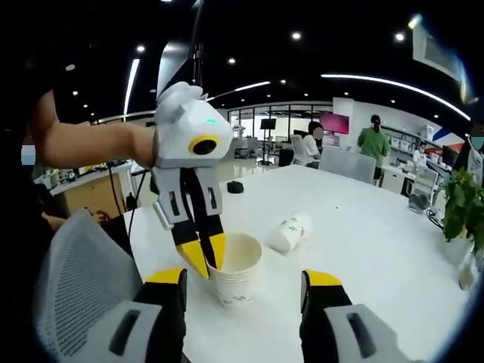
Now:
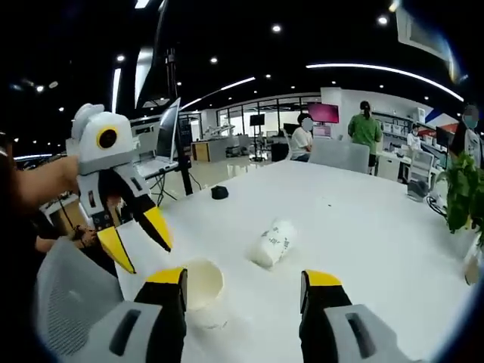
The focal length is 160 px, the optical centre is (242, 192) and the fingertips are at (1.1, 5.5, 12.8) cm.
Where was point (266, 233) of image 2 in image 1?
[285, 222]
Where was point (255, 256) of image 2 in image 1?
[273, 241]
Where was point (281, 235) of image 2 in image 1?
[299, 224]
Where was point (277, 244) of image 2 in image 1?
[295, 232]
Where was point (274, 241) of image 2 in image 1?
[292, 228]
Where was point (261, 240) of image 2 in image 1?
[280, 227]
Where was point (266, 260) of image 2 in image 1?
[284, 245]
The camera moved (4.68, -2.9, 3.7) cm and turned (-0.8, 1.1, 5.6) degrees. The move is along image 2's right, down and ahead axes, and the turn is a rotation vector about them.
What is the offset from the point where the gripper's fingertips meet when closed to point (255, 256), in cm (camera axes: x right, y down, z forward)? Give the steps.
Same point in image 1: (273, 241)
Lens distortion: small
With the camera's turn undone = (273, 241) rotated by (0.8, -1.1, -5.6) degrees = (274, 235)
Parallax in y = 235 - 256 = -21 px
Pixels from centre = 235 - 192 = 43 px
Depth = (focal length * move down - pixels from centre * move ahead) / parallax = (160 * (-2.9) - 43 * 3.7) / (-21) = (-464 - 159.1) / (-21) = -623.1 / (-21) = 29.7 cm
Right of the camera ~ 2.5 cm
Down from the camera ~ 12.7 cm
Offset = (right, down, depth) - fingertips = (2.5, 12.7, 29.7) - (1.1, 5.5, 12.8) = (1.4, 7.2, 16.9) cm
Is that point where the fingertips would close? no
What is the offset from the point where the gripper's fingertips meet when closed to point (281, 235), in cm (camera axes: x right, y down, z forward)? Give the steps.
Same point in image 1: (299, 224)
Lens distortion: small
With the camera's turn undone = (299, 224) rotated by (0.8, -1.1, -5.6) degrees = (298, 216)
Parallax in y = 216 - 235 = -19 px
Pixels from centre = 216 - 192 = 24 px
Depth = (focal length * move down - pixels from centre * move ahead) / parallax = (160 * (-2.9) - 24 * 3.7) / (-19) = (-464 - 88.8) / (-19) = -552.8 / (-19) = 29.1 cm
Right of the camera ~ 7.5 cm
Down from the camera ~ 8.1 cm
Offset = (right, down, depth) - fingertips = (7.5, 8.1, 29.1) - (1.1, 5.5, 12.8) = (6.4, 2.6, 16.3) cm
Is that point where the fingertips would close? no
